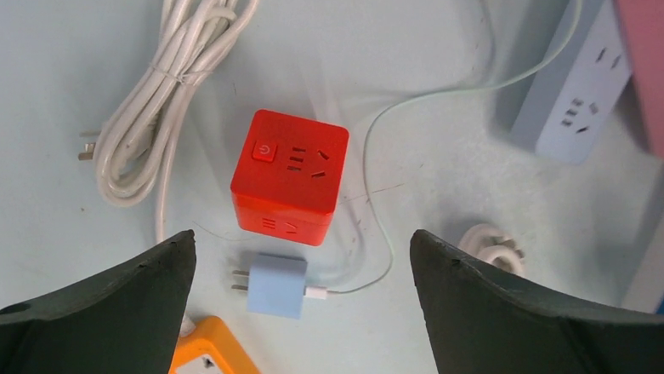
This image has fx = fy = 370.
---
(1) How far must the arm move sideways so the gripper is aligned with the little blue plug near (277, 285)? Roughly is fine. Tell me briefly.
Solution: Around 2 cm to the left.
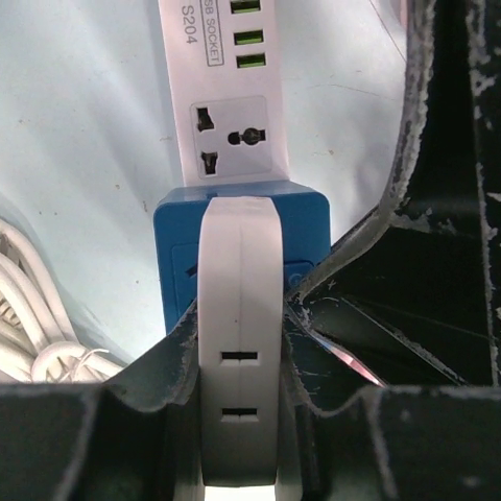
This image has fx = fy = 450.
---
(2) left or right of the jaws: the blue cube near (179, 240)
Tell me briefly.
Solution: I'd say left.
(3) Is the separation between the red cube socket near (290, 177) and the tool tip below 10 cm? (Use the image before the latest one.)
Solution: Yes.
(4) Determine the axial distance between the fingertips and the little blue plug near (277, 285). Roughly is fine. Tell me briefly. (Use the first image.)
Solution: Approximately 4 cm.
